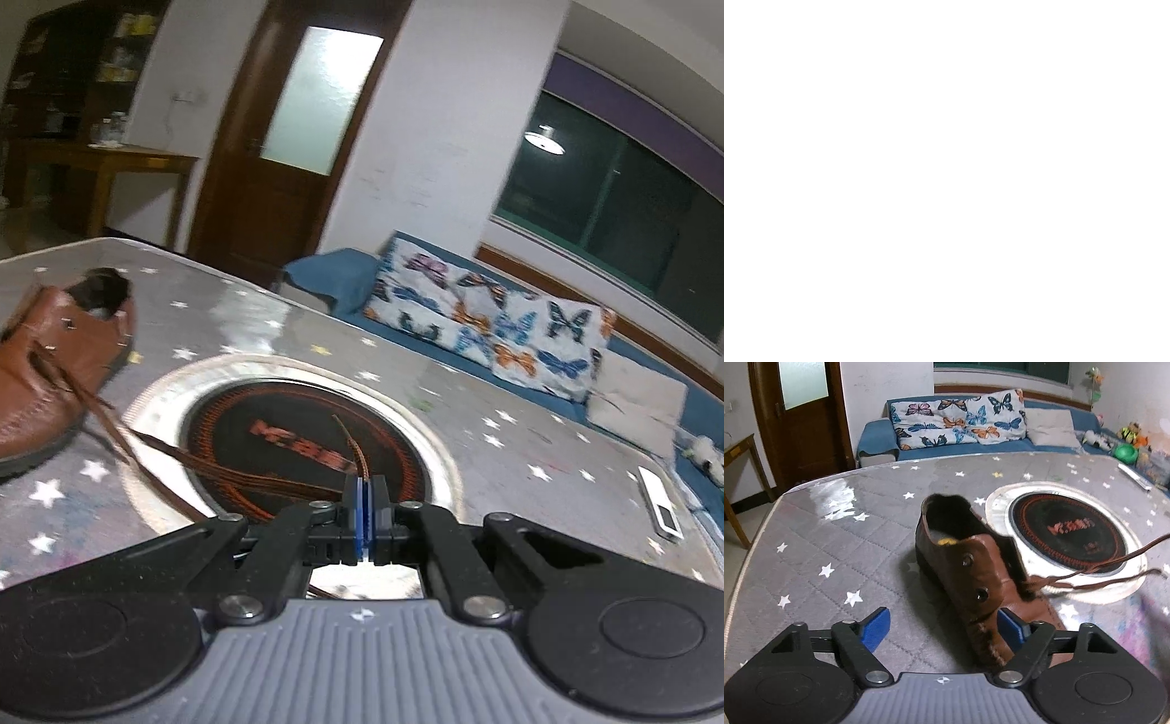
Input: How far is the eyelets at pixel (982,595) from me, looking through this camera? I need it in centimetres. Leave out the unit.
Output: 17.6
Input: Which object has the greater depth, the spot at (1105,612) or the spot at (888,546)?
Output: spot at (888,546)
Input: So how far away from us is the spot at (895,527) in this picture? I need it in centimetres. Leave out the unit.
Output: 36.5
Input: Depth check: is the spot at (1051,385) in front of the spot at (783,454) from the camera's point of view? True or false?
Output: False
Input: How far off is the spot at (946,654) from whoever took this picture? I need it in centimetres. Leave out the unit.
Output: 21.2
